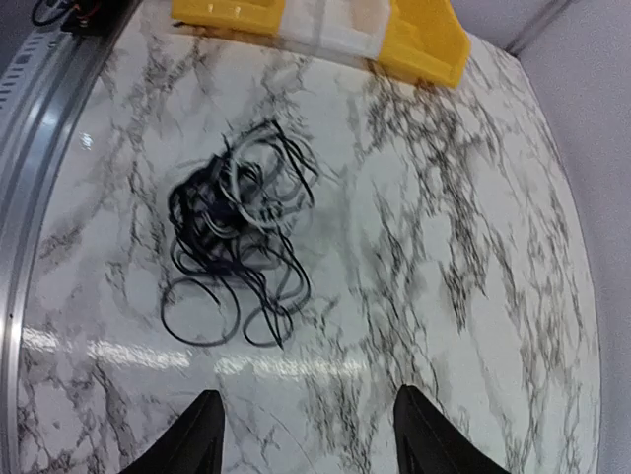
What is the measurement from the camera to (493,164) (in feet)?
1.317

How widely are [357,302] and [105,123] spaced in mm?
277

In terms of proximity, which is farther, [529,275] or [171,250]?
[529,275]

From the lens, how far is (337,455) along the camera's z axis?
0.229 m

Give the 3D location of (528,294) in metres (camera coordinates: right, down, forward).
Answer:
(0.267, 0.072, 0.346)

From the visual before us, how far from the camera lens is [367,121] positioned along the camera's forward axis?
1.158 ft

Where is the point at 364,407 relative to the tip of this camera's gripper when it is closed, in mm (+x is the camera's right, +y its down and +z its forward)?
(45, 88, 156)

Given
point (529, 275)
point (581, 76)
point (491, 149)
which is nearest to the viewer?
point (529, 275)

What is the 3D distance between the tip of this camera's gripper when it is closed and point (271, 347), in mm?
159

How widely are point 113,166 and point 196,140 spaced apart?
77 mm

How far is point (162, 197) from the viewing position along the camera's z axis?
0.850 ft

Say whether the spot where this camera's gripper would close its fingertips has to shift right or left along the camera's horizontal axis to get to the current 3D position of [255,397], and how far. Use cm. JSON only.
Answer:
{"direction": "left", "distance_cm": 3.9}

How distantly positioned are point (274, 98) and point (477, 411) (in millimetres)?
376

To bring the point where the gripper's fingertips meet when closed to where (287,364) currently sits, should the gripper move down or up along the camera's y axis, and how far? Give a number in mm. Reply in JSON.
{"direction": "down", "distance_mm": 47}

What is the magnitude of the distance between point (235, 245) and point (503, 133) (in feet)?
1.384

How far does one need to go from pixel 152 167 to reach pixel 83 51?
0.187m

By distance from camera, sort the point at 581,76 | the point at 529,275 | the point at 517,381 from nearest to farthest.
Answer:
1. the point at 517,381
2. the point at 529,275
3. the point at 581,76

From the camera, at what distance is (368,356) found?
26.5 cm

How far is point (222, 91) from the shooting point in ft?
1.024

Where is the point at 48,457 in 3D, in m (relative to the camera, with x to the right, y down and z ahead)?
(-0.192, 0.165, 0.163)

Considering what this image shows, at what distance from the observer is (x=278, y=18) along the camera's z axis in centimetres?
31.6

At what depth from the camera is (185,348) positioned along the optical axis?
0.227 meters

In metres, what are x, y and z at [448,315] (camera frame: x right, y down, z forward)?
(0.135, 0.077, 0.301)

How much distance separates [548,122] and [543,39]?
215 millimetres

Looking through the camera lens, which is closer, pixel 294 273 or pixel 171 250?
pixel 171 250

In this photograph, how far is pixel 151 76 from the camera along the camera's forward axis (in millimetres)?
295
